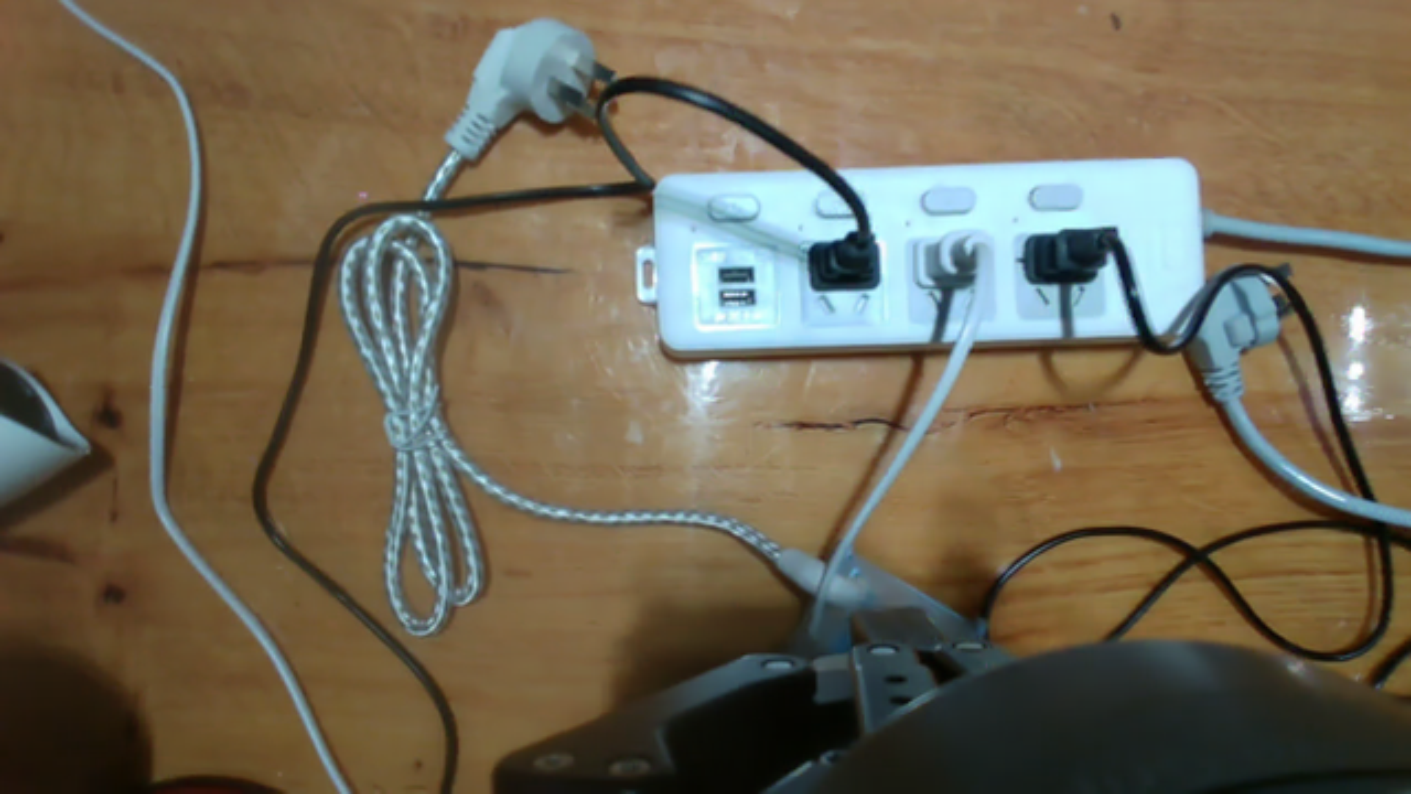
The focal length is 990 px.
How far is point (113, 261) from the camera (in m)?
0.414
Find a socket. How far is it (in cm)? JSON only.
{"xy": [927, 252], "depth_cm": 38.4}
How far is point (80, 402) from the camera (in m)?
0.411
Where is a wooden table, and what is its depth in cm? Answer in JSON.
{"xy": [552, 576], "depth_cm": 41.0}
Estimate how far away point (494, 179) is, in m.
0.417
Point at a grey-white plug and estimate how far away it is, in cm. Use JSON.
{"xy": [530, 62], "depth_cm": 38.8}
